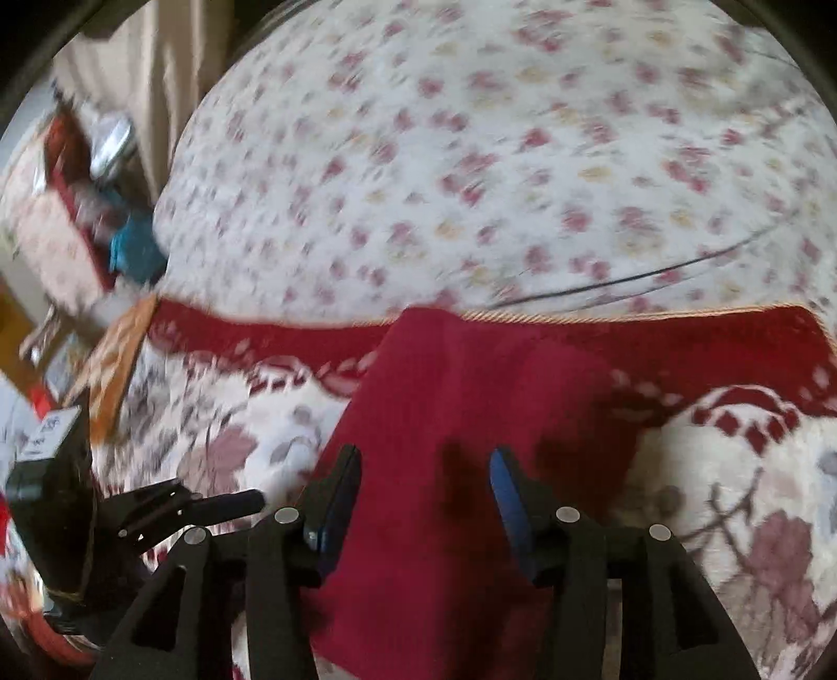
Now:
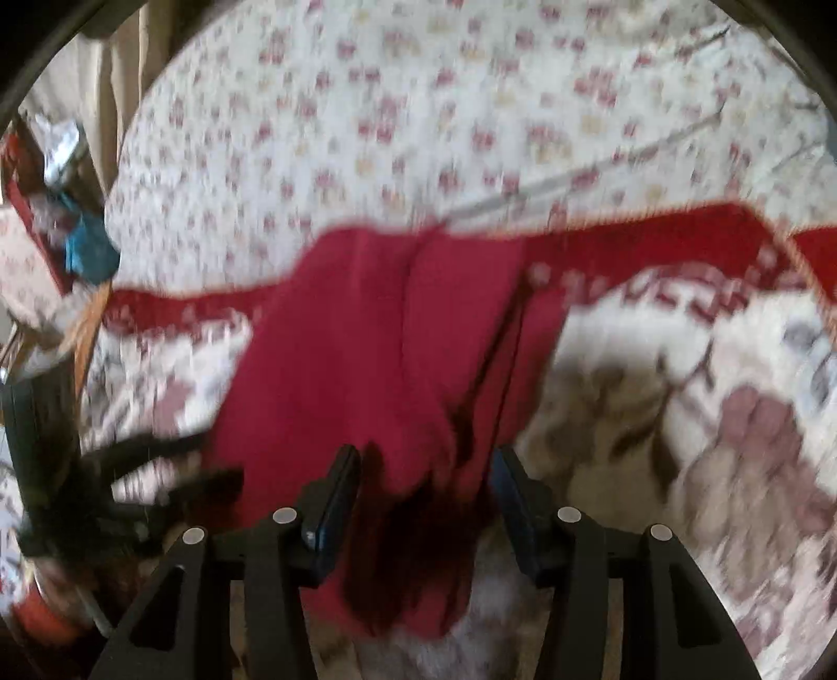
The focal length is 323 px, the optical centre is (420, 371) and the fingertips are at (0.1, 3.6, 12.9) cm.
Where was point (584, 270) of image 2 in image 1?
[658, 376]
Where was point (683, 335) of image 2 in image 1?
[737, 461]
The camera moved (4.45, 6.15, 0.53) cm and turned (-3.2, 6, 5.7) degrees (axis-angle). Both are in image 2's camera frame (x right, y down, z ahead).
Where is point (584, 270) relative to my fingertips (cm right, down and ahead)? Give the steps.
Match in image 1: (658, 376)
Lens distortion: too large to triangulate
Depth by eye ≈ 25.6 cm
Right of the camera ≈ 14.9 cm
Down from the camera ≈ -9.2 cm
Offset = (right, down, depth) − fingertips = (14.9, -9.2, 25.6) − (0.1, 3.6, 12.9) = (14.8, -12.8, 12.7) cm
Between the fingers? no
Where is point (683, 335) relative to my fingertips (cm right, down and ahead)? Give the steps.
Match in image 1: (737, 461)
Lens distortion: too large to triangulate
Depth by eye ≈ 16.6 cm
Right of the camera ≈ 18.1 cm
Down from the camera ≈ -2.5 cm
Offset = (right, down, depth) − fingertips = (18.1, -2.5, 16.6) − (0.1, 3.6, 12.9) = (18.0, -6.1, 3.7) cm
Between the fingers? no
